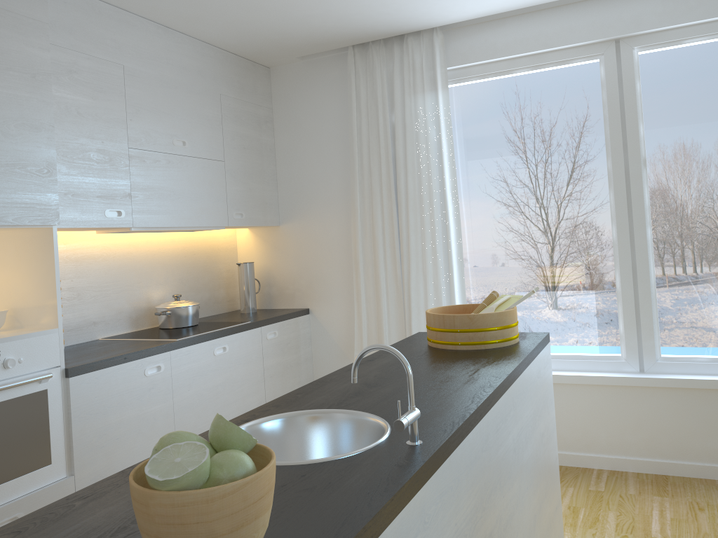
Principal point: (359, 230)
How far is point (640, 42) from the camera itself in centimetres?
352

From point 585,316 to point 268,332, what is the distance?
194cm

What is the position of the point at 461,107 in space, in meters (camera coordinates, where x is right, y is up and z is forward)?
(0.66, 0.79, 4.00)

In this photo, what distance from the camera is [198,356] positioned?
10.9ft

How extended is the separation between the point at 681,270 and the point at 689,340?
0.39m

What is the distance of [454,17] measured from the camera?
12.2 ft

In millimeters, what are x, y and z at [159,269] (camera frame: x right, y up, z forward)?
(-1259, -249, 3916)

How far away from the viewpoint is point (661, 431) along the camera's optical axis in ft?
11.3

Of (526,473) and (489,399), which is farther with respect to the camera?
(526,473)

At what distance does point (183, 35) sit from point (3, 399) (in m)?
2.26

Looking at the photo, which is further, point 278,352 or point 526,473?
point 278,352

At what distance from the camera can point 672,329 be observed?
11.5ft

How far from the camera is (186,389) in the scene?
322cm

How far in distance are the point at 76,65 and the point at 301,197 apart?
1.81 metres

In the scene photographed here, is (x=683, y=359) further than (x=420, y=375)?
Yes

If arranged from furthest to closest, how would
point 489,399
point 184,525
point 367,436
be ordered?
point 489,399
point 367,436
point 184,525

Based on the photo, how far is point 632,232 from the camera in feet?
11.8

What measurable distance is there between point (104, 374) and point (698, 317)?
309 cm

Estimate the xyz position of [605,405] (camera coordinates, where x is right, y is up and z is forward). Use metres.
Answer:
(1.41, -1.01, 3.56)

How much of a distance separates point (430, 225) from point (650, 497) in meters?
1.89

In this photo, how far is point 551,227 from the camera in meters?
3.77

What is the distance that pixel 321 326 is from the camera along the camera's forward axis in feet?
14.3

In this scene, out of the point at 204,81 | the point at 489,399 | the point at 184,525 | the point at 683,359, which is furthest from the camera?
the point at 204,81
